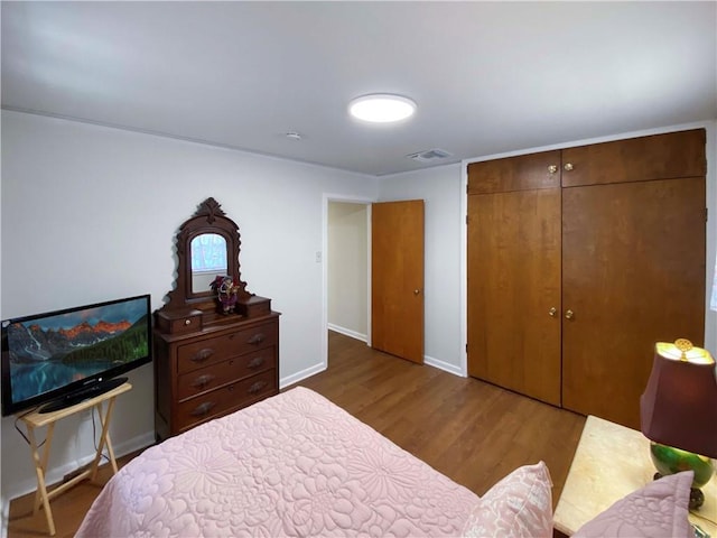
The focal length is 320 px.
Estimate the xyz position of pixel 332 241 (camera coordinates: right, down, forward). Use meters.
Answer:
(-0.44, -0.46, 5.29)

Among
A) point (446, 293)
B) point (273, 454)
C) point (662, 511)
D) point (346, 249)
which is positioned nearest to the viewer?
point (662, 511)

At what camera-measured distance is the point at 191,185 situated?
8.62ft

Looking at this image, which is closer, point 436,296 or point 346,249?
point 436,296

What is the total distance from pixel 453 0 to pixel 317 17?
1.53 feet

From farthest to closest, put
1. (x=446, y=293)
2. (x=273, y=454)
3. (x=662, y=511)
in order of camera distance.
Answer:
(x=446, y=293), (x=273, y=454), (x=662, y=511)

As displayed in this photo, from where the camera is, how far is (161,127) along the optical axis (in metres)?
2.26

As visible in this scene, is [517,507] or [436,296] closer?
[517,507]

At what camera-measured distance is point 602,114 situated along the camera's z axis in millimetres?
2088

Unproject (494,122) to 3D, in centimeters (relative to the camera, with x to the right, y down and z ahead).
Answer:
(95, -102, 221)

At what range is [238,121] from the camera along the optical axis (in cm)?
216

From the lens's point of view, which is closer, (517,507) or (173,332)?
(517,507)

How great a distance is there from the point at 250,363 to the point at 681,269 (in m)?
3.37

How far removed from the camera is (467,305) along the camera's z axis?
3488mm

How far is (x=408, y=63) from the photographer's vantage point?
4.68 feet

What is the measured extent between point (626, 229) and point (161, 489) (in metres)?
3.35

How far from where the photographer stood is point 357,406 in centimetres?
297

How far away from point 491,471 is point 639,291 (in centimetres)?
179

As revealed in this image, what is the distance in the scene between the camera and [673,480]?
0.85 m

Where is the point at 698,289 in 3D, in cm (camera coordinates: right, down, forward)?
(244, 15, 227)

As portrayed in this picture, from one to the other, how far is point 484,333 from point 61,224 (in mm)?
3642

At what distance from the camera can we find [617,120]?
2.20m

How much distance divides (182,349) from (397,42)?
7.38 feet
